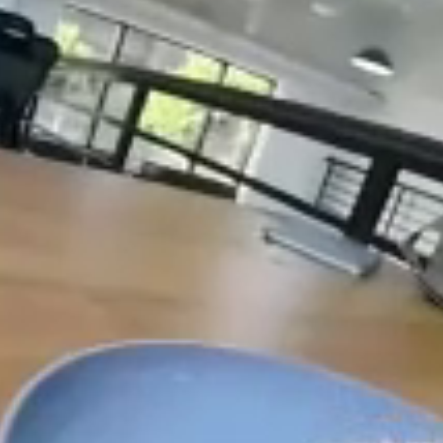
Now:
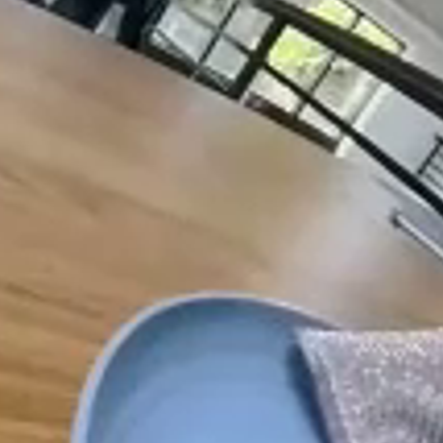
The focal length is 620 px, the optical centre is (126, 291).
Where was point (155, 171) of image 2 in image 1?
[4, 244]
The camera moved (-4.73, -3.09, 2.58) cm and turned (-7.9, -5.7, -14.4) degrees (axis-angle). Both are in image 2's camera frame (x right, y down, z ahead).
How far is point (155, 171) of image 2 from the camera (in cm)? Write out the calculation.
In image 1: (4, 244)
Lens distortion: small
Corrected for the turn = (4, 244) rotated by (7.9, 5.7, 14.4) degrees = (91, 137)
Parallax in x = 91 - 155 = -64 px
Pixels from centre = 91 - 126 = -35 px
Depth = (focal length · move right - pixels from centre · move ahead) / parallax = (620 · (-4.73) - (-35) · 2.58) / (-64) = (-2932.6 - (-90.3)) / (-64) = -2842.3 / (-64) = 44.4 cm
